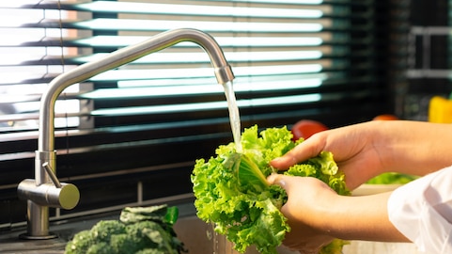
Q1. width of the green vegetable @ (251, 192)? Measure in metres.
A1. 0.201

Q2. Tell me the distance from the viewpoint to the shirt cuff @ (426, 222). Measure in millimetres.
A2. 1752

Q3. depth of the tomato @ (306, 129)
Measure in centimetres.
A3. 242.2

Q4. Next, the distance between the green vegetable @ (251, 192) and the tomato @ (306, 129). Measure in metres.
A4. 0.533

